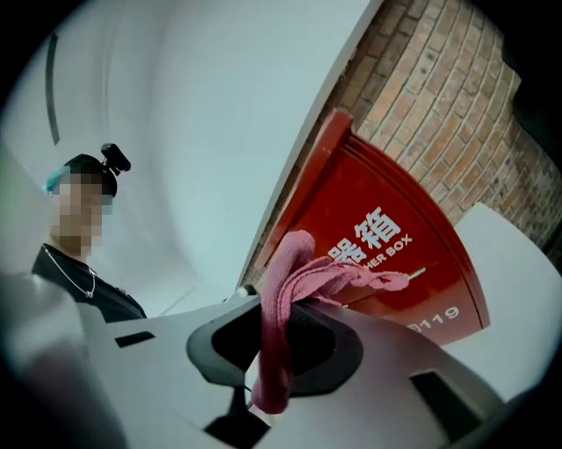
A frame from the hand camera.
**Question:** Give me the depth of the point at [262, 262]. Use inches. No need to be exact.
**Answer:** 13 in.

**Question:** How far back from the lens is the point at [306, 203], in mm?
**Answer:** 180 mm.

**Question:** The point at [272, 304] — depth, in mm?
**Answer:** 89 mm.

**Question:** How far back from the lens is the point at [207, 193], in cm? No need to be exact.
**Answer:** 80 cm.

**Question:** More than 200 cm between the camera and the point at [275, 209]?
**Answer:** No.

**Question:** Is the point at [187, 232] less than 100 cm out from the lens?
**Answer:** No.

